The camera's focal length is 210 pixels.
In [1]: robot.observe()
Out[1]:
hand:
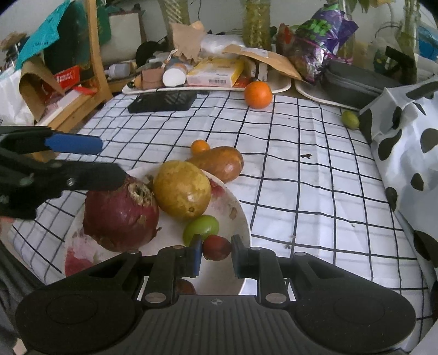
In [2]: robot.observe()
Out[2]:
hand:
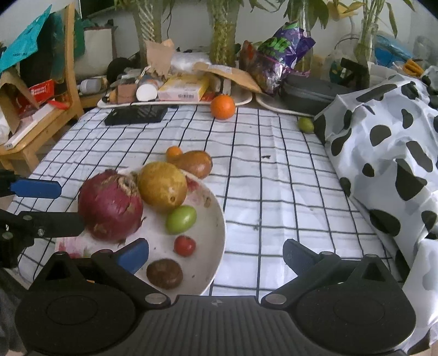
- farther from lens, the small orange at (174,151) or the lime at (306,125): The lime.
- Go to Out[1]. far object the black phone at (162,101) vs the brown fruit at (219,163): The black phone.
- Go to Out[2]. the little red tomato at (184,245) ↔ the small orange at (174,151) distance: 15.5 centimetres.
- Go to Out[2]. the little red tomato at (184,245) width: 2.3 centimetres.
